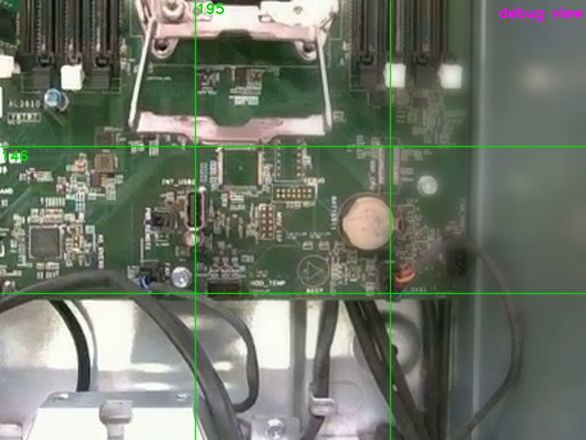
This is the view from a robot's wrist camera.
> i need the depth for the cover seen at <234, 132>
The cover seen at <234, 132> sits about 22.5 cm away.
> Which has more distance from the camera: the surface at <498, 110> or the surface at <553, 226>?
That would be the surface at <498, 110>.
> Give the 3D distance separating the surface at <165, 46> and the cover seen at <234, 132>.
About 4.2 cm, straight-line.
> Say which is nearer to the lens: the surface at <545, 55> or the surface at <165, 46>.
I'd say the surface at <545, 55>.
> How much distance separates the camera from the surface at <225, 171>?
23.0 cm from the camera.
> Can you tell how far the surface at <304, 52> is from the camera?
Approximately 22.6 cm.
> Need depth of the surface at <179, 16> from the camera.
Around 21.6 cm.
